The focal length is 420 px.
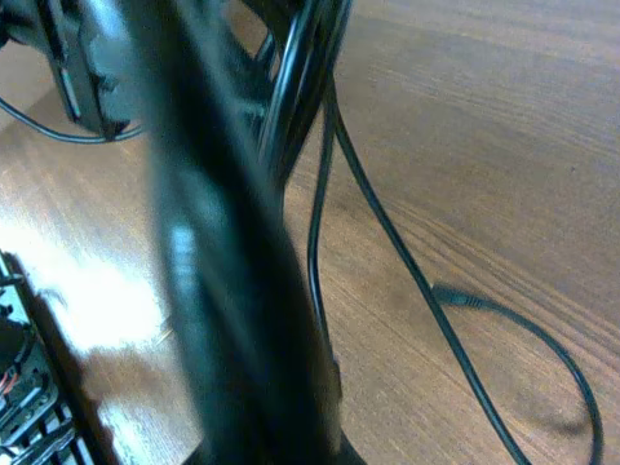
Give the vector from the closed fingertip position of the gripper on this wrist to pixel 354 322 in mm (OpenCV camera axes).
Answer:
(45, 43, 271)

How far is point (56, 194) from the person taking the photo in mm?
611

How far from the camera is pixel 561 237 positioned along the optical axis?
0.353m

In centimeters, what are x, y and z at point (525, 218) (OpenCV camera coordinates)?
(18.3, -1.2, 37.0)

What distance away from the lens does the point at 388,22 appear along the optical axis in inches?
22.94

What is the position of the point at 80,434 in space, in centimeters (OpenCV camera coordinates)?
(-21.1, 18.6, 36.9)

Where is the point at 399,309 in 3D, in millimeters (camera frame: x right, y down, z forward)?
(75, 65, 360)

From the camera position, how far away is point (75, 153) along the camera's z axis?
2.148 feet

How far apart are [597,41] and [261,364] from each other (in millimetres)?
539

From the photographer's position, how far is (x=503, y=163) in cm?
40.7

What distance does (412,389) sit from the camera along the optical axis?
323 millimetres

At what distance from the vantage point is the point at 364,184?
443 millimetres

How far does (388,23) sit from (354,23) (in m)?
0.052

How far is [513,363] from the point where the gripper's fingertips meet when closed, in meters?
0.274

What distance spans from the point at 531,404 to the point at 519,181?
19.4cm

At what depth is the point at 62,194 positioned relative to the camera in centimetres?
60.6

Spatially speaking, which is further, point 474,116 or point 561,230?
point 474,116

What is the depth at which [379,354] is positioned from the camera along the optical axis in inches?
13.58

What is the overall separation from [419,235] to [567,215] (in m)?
0.120

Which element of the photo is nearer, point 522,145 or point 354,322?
point 354,322

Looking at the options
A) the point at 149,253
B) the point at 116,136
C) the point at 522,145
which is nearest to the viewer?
the point at 116,136

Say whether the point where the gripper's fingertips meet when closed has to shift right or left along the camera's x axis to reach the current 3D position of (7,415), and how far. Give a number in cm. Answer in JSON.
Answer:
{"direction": "left", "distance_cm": 28.1}

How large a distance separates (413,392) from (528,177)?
8.61 inches

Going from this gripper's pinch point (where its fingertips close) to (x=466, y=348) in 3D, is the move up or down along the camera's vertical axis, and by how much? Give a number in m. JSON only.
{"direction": "down", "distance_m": 0.054}

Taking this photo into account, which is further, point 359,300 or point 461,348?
point 359,300

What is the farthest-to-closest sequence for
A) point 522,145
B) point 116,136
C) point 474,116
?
point 474,116 → point 522,145 → point 116,136

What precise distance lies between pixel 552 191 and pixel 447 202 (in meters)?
0.086
